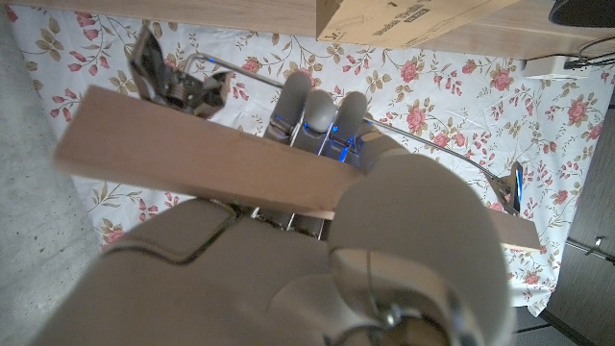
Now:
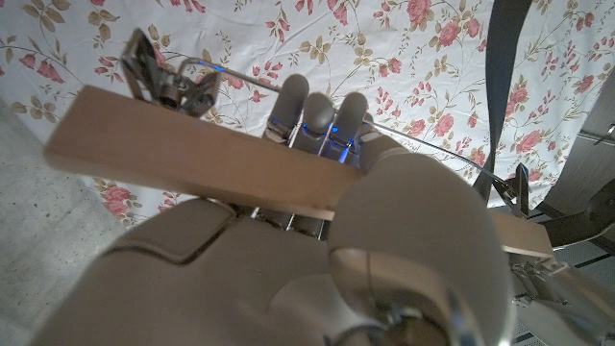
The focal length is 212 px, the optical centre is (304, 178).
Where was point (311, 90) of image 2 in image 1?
hidden
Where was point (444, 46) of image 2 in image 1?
[436, 150]
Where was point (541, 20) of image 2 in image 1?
[513, 142]
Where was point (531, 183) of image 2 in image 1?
[529, 286]
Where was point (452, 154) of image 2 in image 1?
hidden
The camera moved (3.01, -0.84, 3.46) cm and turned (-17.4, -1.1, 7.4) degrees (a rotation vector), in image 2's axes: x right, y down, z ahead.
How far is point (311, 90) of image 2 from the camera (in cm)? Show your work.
In image 1: hidden, so can't triangulate
Depth ≈ 52.4 cm
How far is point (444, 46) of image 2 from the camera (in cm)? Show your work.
In image 1: (436, 150)
Lens distortion: small, but non-square pixels can throw off triangulation
Depth ≈ 53.3 cm
